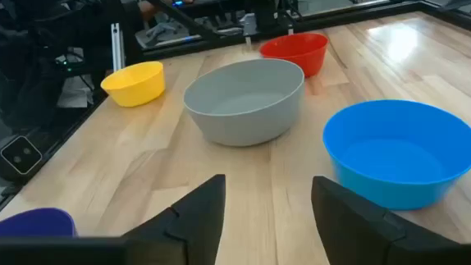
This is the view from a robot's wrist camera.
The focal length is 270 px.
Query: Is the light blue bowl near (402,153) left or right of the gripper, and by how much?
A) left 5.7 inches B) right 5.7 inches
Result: B
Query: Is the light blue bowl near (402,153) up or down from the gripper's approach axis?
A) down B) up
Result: A
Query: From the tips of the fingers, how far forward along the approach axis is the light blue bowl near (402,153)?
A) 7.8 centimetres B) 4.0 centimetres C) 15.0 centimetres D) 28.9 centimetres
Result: C
